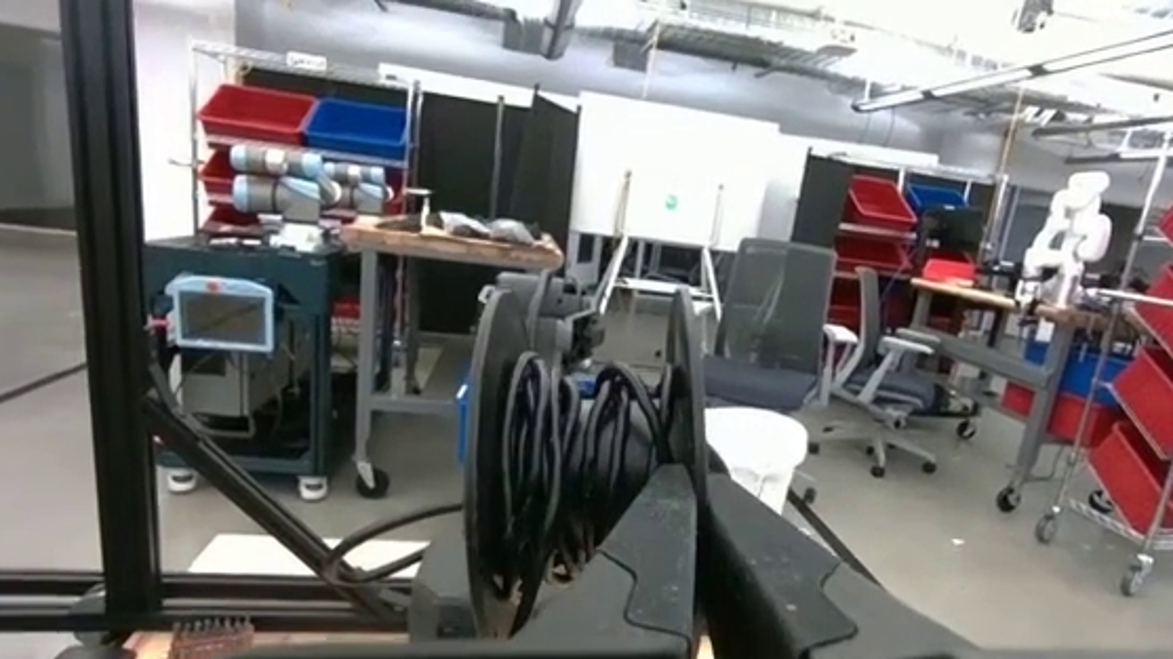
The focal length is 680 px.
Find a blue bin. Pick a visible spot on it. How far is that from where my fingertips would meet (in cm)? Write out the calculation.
Where the fingertips would meet: pixel (699, 498), depth ≈ 10.9 cm
Blue bin: pixel (350, 127), depth ≈ 343.6 cm
Forward = object depth − fingertip depth = 343.6 − 10.9 = 332.7 cm
Right of the fingertips ≈ -144.4 cm
Down from the fingertips ≈ -131.1 cm
Total distance = √(forward² + right² + down²) = √(332.7² + (-144.4)² + (-131.1)²) = 385.7 cm
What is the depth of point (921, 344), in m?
3.48
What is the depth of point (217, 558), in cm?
75.8
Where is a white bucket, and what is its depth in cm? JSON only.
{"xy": [759, 438], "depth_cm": 190.6}
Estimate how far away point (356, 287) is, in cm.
245.5
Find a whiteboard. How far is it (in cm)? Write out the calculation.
Pixel: (687, 150)
Edge pixels: (664, 240), (680, 108)
Size in the image = √((680 − 664)² + (240 − 108)²) = 133 px
True size ≈ 90.4 cm
Distance from the camera = focal length × true size ÷ size in the image = 680 × 90.4 ÷ 133 = 462.2 cm
